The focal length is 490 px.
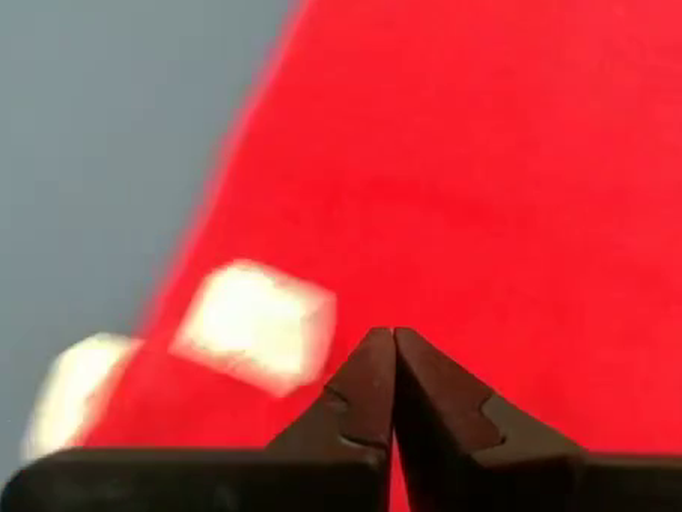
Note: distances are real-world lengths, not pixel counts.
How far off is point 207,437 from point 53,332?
0.059 m

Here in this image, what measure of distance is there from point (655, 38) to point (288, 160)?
13.7 cm

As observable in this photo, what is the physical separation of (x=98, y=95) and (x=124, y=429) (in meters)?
0.115

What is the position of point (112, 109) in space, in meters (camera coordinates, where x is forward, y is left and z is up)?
(0.173, 0.081, 0.052)

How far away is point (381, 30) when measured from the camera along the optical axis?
176 mm

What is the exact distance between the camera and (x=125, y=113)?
17.3 cm

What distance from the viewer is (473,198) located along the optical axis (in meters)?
0.157

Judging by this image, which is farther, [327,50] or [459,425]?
[327,50]

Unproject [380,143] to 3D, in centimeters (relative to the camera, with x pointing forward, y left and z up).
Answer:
(16.4, -1.3, 3.8)

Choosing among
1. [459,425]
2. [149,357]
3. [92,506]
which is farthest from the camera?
[149,357]

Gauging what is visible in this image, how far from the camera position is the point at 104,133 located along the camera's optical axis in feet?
0.561

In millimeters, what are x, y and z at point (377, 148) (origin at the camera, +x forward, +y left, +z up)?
(164, -12, 36)

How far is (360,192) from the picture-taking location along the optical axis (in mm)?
159

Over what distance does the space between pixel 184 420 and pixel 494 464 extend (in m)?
0.112

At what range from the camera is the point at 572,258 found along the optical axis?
0.493 ft

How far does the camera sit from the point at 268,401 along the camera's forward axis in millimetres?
143

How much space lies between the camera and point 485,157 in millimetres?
161

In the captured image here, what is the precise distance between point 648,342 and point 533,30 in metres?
0.113

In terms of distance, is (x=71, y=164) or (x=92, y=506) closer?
(x=92, y=506)

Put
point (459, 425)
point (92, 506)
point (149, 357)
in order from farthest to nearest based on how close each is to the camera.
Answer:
point (149, 357) > point (459, 425) > point (92, 506)

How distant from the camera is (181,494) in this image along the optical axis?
35mm

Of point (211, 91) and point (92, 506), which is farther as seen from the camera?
point (211, 91)

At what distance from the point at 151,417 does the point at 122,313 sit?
0.033 meters
